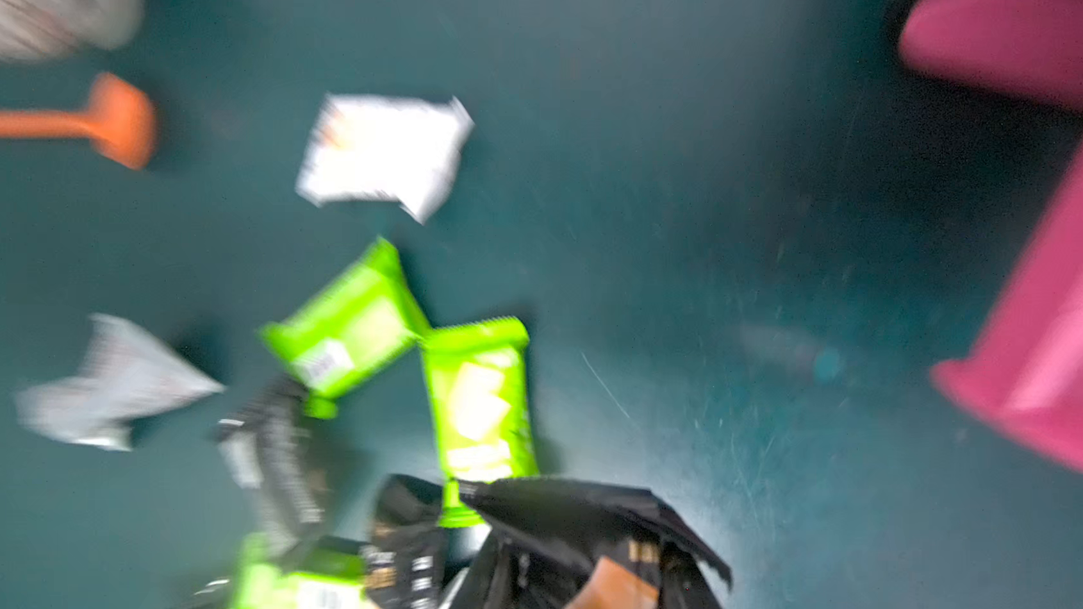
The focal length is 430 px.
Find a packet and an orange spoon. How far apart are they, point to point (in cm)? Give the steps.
Packet: pixel (472, 356), depth ≈ 21.3 cm
Orange spoon: pixel (118, 118), depth ≈ 25.9 cm
Gap in the image plane ≈ 25.9 cm
Depth gap = 25.9 − 21.3 = 4.6 cm
Straight-line distance = √(gap in the image plane² + depth gap²) = √(25.9² + 4.6²) = 26.3 cm
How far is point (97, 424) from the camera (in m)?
0.247
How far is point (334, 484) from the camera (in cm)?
24.0
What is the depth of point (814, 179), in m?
0.217
